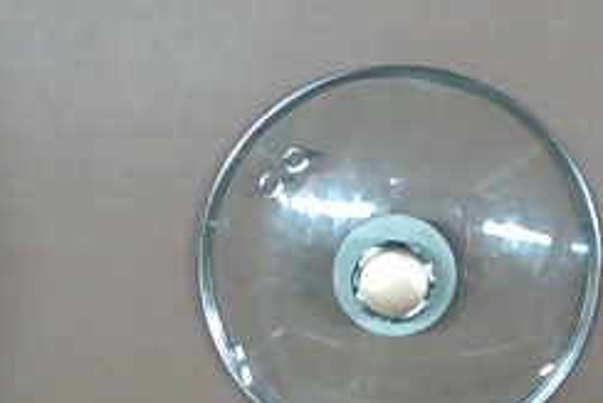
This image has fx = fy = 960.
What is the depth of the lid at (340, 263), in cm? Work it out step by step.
Real span ≈ 24.1 cm
Endpoints: (201, 263), (599, 263)
Span in pixels = 599 − 201 = 398 px
Depth = focal length × real span ÷ span in pixels = 960 × 24.1 ÷ 398 = 58.1 cm
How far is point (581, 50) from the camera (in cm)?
55.8
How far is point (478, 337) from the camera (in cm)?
58.6
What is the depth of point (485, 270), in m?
0.580
